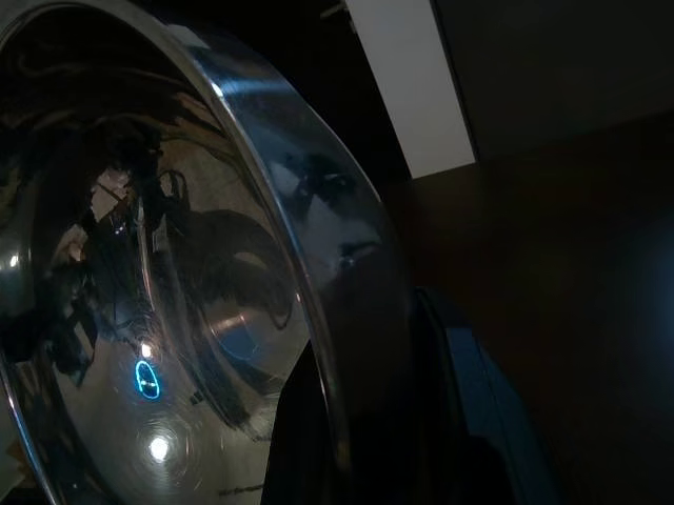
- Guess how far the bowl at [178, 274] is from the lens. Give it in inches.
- 6.2 inches.
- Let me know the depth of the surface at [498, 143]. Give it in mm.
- 904 millimetres.
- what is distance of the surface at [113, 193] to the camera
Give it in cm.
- 15.7 centimetres.
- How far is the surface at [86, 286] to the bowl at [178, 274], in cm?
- 4.5 centimetres.
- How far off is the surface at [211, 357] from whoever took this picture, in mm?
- 161 millimetres.
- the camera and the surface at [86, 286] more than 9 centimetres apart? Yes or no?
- Yes.
